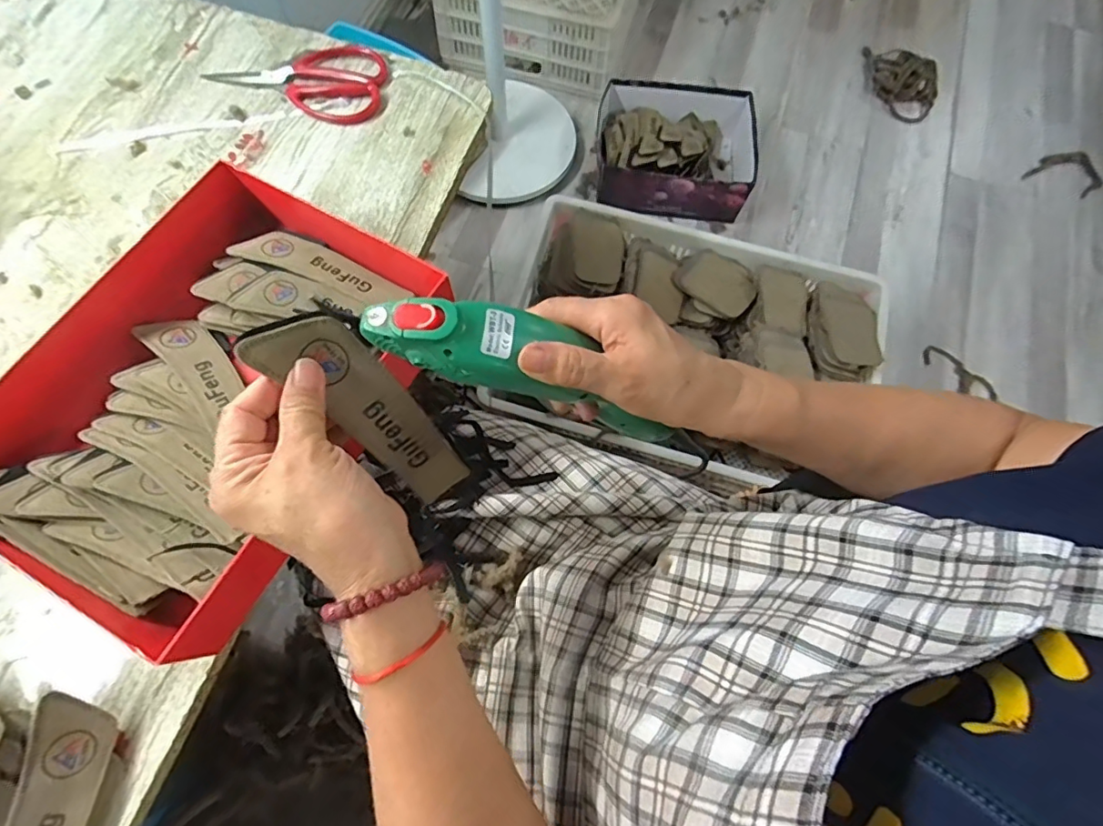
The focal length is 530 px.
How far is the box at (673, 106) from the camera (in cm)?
113.5
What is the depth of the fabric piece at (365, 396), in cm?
30.2
